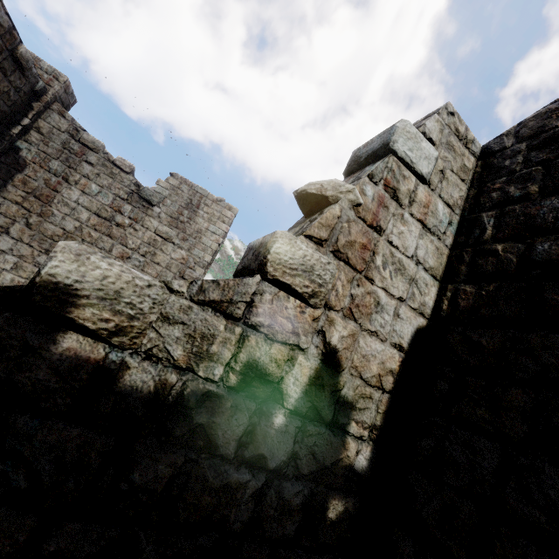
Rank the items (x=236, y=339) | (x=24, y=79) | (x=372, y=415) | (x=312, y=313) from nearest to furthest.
(x=236, y=339) < (x=312, y=313) < (x=372, y=415) < (x=24, y=79)

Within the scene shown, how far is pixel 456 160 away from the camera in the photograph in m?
3.58

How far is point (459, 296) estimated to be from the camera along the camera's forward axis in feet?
9.84

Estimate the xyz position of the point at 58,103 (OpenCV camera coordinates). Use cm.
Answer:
(-752, -598, 949)

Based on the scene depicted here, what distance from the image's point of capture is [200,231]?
15875 millimetres

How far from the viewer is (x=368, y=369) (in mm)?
2721

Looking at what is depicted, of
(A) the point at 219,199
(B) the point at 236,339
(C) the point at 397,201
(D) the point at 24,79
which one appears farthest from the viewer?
(A) the point at 219,199

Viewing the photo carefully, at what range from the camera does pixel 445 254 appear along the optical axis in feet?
11.0

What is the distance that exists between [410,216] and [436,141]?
1.10 meters

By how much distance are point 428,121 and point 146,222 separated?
9726mm

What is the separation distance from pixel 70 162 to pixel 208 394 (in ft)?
36.3

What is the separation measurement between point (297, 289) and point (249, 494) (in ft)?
5.28

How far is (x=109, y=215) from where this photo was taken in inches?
388

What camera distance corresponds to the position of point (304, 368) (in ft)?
7.87

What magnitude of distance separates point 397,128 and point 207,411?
3370 mm

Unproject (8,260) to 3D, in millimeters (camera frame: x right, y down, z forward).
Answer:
(-8323, -576, 8578)

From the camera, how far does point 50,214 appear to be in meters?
9.12

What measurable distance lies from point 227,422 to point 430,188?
3.29 m

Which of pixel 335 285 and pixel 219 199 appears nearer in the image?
pixel 335 285

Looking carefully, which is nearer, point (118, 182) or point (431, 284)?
point (431, 284)

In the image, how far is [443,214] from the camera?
3391 millimetres

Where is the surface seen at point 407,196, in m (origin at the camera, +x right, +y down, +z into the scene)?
(1.43, -0.93, 3.12)
